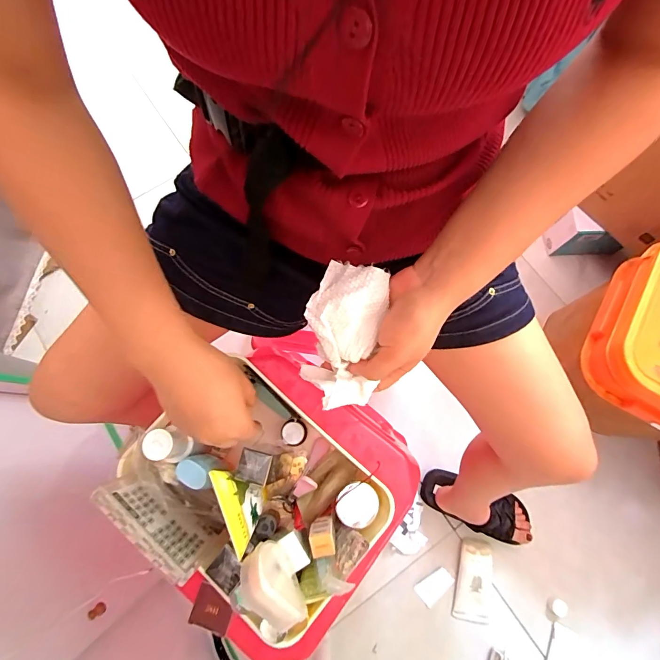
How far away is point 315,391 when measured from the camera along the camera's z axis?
0.487 metres

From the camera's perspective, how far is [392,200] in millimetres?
285

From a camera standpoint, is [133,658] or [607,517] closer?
[133,658]

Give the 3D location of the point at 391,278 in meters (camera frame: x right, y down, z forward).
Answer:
(0.053, -0.044, 0.318)

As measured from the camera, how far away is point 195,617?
1.229 ft

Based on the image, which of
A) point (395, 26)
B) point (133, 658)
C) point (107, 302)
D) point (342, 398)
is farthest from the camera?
point (133, 658)

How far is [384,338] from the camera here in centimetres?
30.7

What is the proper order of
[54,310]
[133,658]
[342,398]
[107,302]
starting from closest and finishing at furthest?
[107,302], [342,398], [133,658], [54,310]

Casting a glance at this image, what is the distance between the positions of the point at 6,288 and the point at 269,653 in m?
1.037

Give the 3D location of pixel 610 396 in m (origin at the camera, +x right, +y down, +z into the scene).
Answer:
(0.502, 0.118, 0.662)

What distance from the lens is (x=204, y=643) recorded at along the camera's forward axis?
30.10 inches

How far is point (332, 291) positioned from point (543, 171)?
0.178 m

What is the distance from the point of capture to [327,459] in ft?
1.443

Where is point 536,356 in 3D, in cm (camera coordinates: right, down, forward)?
(24.3, 3.1, 43.5)

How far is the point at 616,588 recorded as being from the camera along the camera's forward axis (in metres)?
0.823

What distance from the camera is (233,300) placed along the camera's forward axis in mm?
429

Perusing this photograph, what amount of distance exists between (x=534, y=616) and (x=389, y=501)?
76.9 cm

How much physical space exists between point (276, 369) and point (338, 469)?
0.159 meters

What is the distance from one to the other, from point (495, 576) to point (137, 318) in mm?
936

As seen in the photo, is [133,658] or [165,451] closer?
[165,451]

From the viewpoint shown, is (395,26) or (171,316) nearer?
(395,26)

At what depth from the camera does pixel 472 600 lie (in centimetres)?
81.9

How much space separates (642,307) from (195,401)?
2.319 ft
